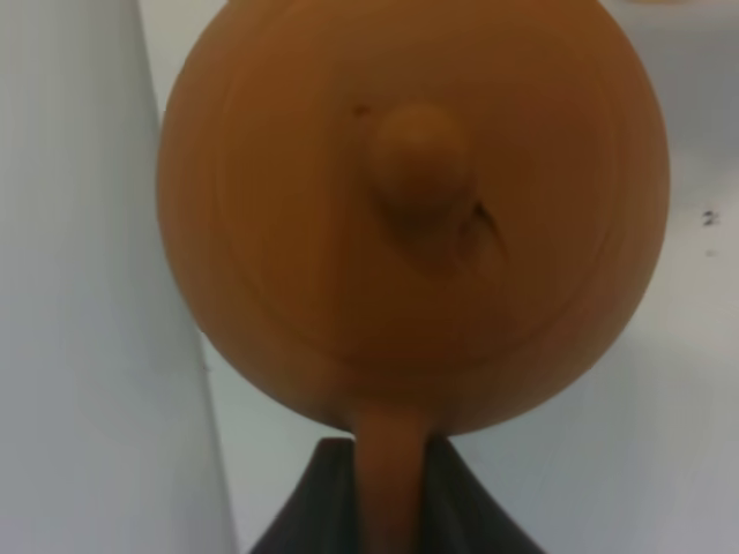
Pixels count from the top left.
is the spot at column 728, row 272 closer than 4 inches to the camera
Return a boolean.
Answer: false
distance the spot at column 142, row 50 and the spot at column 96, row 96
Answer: approximately 1.0 inches
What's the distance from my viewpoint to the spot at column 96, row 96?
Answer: approximately 10.7 inches
